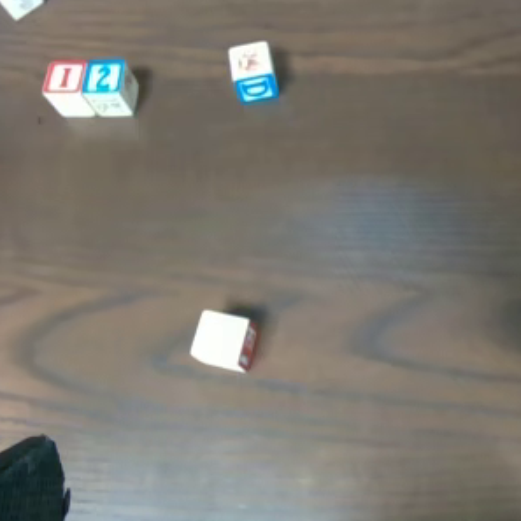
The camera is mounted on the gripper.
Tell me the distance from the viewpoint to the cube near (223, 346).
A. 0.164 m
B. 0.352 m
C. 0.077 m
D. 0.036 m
B.

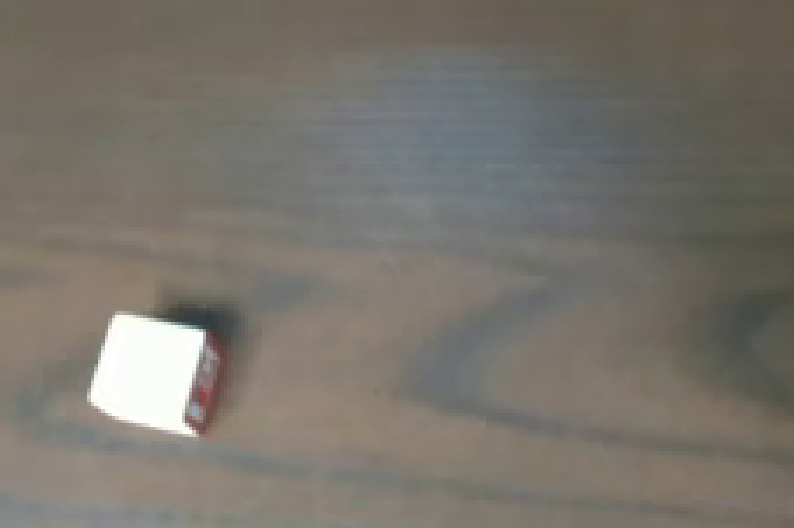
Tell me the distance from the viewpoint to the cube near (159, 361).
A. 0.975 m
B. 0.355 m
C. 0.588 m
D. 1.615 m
B.

